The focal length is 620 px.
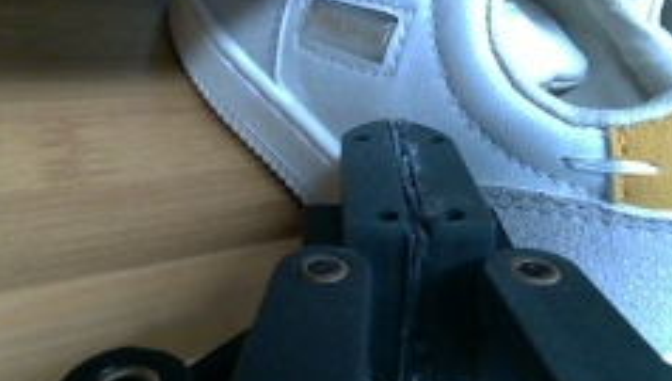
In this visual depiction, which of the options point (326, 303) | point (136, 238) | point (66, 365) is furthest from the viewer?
point (136, 238)

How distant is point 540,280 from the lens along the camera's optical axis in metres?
0.072

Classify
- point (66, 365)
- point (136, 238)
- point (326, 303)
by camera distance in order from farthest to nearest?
point (136, 238) > point (66, 365) > point (326, 303)

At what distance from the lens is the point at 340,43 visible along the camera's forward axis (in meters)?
0.119

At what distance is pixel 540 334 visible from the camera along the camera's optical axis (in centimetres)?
6.3

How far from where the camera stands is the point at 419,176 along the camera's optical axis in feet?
0.299

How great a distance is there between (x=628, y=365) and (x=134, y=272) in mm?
87

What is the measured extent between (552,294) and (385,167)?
0.110 ft

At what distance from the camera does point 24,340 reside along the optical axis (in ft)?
0.329

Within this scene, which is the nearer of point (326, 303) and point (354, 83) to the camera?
point (326, 303)

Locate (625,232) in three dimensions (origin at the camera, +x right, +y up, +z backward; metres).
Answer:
(0.055, -0.008, -0.117)

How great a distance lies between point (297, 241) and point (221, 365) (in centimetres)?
6.4

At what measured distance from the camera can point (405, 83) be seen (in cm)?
11.5

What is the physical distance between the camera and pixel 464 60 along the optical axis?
0.110 meters

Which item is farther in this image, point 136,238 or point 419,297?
point 136,238

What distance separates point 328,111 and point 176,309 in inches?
1.87

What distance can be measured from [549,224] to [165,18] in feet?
0.385

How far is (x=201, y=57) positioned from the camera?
141mm

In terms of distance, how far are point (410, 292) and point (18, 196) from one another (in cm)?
8.1

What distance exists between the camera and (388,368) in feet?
0.274

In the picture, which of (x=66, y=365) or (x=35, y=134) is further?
(x=35, y=134)

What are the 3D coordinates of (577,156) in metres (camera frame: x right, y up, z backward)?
(0.045, 0.006, -0.113)

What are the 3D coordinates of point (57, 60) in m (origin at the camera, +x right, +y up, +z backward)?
(-0.067, 0.031, -0.146)
